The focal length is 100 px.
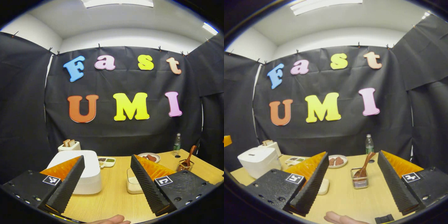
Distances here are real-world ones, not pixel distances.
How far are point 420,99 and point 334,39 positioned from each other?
4.644 ft

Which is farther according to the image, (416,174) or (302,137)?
(302,137)

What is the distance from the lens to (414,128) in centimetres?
74.6

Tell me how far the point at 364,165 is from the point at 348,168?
23.7cm

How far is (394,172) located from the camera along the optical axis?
71mm

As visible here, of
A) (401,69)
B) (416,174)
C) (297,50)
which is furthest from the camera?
(297,50)

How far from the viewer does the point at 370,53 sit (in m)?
0.978

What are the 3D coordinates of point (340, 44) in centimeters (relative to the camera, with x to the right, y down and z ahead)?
(0.5, -103.3, 106.5)

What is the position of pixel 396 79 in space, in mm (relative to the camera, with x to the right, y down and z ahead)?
(627, -397, 877)

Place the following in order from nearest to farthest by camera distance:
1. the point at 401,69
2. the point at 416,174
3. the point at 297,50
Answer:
the point at 416,174 → the point at 401,69 → the point at 297,50

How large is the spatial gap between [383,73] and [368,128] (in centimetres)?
67.2

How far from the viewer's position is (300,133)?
94.4cm

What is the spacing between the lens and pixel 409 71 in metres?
0.739

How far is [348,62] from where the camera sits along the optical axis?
0.997 metres

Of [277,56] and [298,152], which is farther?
[277,56]

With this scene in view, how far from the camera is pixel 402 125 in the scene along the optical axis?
81.4 centimetres

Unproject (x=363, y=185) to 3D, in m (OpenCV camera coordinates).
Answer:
(0.105, 0.379, 0.323)

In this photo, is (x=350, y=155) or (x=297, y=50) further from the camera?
(x=297, y=50)

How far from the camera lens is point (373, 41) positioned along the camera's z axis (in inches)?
40.74

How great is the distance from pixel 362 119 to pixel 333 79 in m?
0.547

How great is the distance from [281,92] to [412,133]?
1494 millimetres

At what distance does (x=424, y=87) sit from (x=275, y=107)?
1.479 metres

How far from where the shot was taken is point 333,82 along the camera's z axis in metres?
0.988
